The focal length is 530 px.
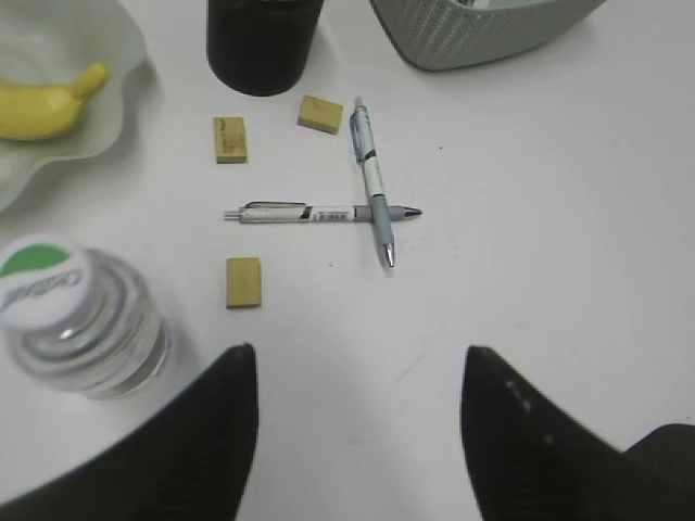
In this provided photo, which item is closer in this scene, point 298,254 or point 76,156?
point 76,156

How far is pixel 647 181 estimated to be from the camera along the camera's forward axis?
1.570 ft

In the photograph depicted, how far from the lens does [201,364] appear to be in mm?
337

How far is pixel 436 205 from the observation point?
418mm

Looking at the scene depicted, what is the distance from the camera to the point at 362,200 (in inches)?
15.90

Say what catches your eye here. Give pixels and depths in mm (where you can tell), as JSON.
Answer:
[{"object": "white worktop", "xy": [544, 250], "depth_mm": 428}, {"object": "basket", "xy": [479, 33], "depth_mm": 403}, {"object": "water bottle", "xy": [76, 319]}, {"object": "black pen holder", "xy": [265, 43], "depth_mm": 360}, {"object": "tan eraser", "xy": [242, 281], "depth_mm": 350}, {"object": "banana", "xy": [49, 104], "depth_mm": 330}]

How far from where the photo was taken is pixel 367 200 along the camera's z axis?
405mm

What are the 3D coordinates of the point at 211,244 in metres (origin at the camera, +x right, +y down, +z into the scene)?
(-0.093, 0.003, 0.364)

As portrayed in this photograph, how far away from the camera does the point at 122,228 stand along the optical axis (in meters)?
0.353

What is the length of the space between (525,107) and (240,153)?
25.7 cm

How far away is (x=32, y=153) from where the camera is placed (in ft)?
1.146

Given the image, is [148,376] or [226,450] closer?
[226,450]

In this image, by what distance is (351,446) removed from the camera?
13.46 inches

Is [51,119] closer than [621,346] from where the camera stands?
Yes

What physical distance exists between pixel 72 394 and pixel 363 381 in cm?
17.6

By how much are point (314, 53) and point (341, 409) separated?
11.03 inches

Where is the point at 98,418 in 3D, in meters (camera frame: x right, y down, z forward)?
(-0.145, 0.103, 0.313)

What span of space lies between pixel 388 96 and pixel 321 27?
0.081m
